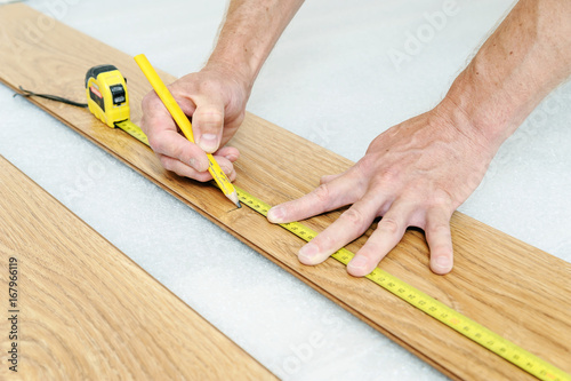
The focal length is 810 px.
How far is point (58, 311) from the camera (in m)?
0.594
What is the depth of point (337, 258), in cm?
64.6
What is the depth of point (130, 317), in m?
0.594
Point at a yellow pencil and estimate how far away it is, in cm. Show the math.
Pixel: (185, 126)
Edge pixels: (137, 55), (240, 206)
Size in pixels = √((240 − 137)² + (206 − 55)²) = 183 px
Real size ≈ 16.0 cm
Distance = focal length × real size ÷ size in pixels = 810 × 16.0 ÷ 183 = 70.8 cm
